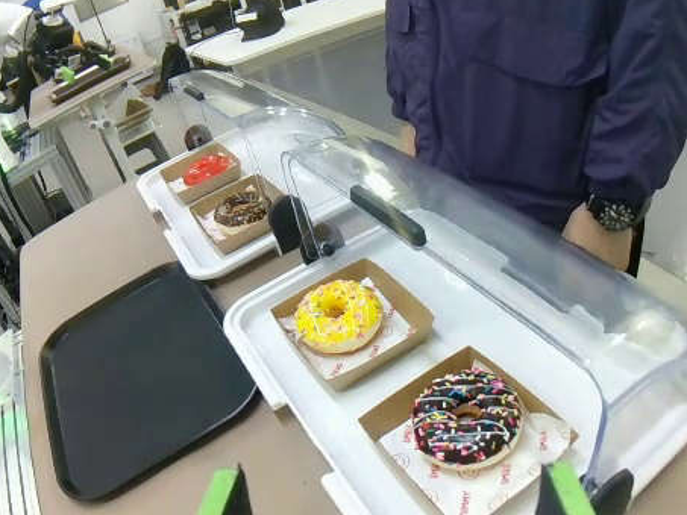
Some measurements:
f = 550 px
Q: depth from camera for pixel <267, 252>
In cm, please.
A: 76.7 cm
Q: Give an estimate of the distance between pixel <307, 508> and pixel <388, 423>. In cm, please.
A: 10.6 cm
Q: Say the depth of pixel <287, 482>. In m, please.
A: 0.478 m
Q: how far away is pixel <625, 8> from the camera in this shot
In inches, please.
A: 17.4 in
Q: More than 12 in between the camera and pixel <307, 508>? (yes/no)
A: Yes
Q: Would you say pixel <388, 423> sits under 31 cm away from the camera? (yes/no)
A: No
